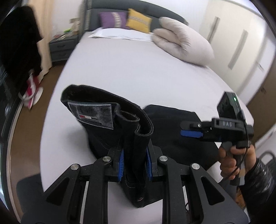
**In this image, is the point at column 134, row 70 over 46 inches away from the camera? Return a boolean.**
false

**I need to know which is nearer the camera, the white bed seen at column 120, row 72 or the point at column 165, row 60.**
the white bed seen at column 120, row 72

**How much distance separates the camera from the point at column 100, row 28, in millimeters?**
1038 millimeters

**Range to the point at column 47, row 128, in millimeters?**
230 millimeters

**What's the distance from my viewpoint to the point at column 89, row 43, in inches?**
30.5 inches

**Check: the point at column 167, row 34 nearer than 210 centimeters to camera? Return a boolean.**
true

